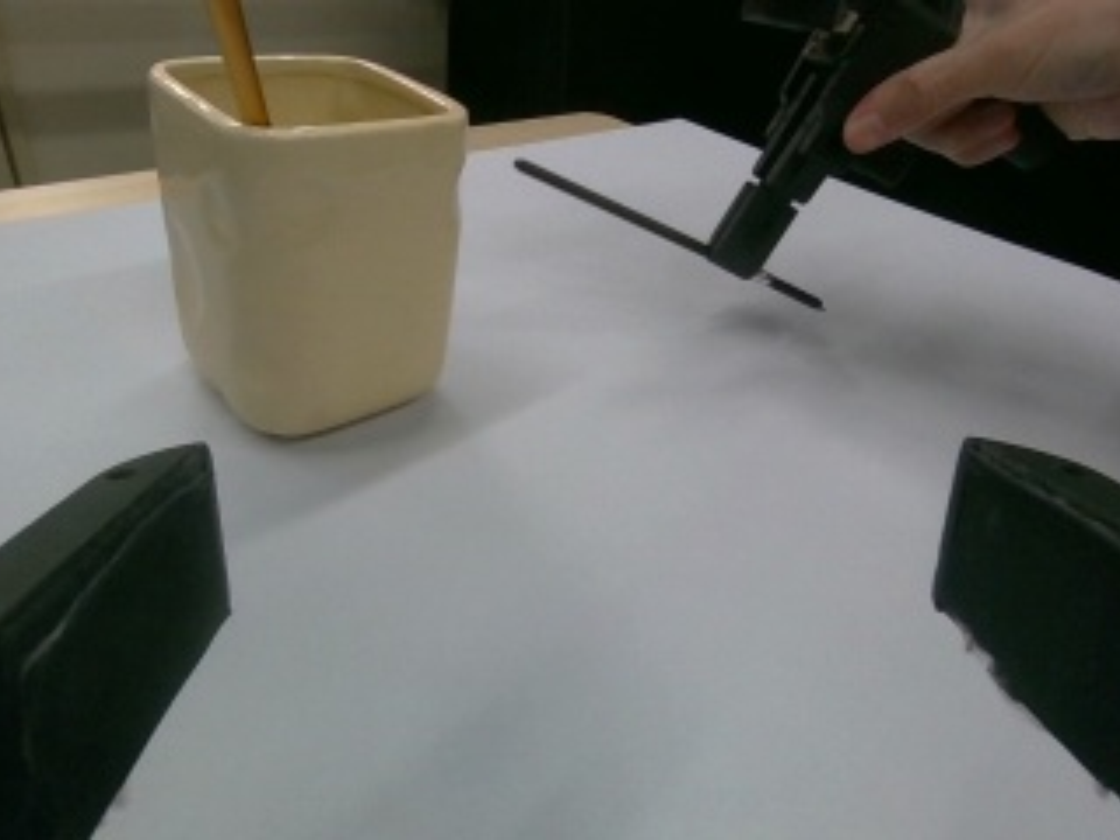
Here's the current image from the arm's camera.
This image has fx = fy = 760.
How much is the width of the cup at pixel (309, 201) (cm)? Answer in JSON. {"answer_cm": 9.7}
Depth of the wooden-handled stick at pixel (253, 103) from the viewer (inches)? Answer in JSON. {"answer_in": 7.9}
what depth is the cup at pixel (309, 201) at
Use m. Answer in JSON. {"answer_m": 0.214}
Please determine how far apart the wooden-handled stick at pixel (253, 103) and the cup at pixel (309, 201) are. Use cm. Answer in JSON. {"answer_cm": 2.8}
